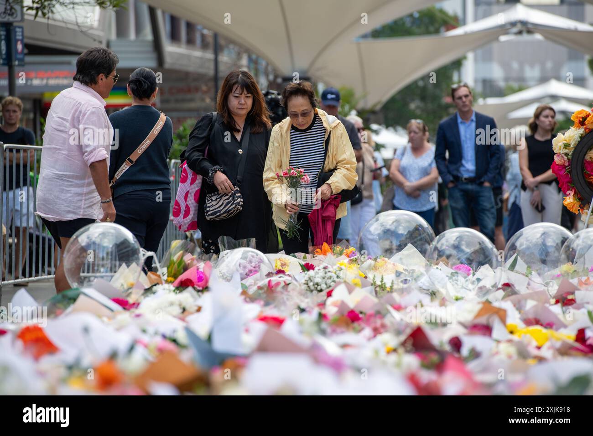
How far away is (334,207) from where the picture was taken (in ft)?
18.4

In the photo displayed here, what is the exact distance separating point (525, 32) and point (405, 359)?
2363 centimetres

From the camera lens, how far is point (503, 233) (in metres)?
12.1

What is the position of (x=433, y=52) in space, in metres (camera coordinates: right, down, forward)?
(4.52, -5.45, 25.17)

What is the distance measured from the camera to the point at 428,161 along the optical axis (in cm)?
891

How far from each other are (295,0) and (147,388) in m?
14.5

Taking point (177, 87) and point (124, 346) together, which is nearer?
point (124, 346)

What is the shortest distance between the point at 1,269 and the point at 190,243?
2.59 meters

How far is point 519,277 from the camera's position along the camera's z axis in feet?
12.9

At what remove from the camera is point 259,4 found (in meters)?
15.7

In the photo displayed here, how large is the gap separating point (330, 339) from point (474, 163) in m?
5.91

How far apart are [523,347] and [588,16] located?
7734 cm

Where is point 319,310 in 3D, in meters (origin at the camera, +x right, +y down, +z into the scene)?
(0.09, 0.38, 3.13)

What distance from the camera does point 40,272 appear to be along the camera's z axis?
7.77m

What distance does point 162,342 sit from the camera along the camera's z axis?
252cm

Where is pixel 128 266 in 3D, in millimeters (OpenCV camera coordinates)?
(-802, 230, 3652)

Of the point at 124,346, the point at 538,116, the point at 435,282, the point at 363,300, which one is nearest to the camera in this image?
the point at 124,346

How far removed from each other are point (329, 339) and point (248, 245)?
6.62 feet

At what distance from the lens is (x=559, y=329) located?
9.91ft

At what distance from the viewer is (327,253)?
16.5 ft

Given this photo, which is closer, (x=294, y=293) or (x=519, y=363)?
(x=519, y=363)

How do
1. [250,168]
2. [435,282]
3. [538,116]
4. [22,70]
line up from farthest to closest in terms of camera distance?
[22,70] > [538,116] > [250,168] > [435,282]
